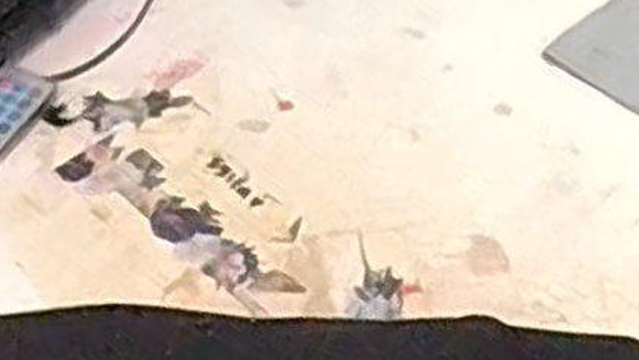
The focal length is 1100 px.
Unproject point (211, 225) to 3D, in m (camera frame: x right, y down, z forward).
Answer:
(-0.055, 0.023, 0.563)

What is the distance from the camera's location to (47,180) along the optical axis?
587 mm

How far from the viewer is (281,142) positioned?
599mm

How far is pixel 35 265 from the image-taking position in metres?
0.555

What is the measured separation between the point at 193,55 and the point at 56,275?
165 mm

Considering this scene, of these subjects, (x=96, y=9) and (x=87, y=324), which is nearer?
(x=87, y=324)

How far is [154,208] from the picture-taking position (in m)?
0.571

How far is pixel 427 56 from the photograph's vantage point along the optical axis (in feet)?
2.102

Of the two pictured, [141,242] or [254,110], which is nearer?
[141,242]

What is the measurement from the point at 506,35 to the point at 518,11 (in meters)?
0.022

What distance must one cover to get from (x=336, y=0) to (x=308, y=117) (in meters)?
0.099

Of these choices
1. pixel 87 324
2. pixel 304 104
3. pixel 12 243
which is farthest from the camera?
pixel 304 104

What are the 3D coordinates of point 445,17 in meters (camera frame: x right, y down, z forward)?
(0.076, -0.098, 0.663)

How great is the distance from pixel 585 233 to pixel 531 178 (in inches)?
1.70

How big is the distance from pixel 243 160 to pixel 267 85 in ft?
0.187

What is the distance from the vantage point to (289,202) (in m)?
0.568

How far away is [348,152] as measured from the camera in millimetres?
590

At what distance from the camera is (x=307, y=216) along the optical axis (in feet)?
1.841

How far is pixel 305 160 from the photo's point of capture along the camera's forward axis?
0.587 meters

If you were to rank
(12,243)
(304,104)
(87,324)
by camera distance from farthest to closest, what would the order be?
(304,104)
(12,243)
(87,324)

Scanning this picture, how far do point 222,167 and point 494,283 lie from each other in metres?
0.158

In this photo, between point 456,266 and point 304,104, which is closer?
point 456,266

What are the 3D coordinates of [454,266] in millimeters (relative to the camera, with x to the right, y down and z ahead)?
(66, 43, 539)
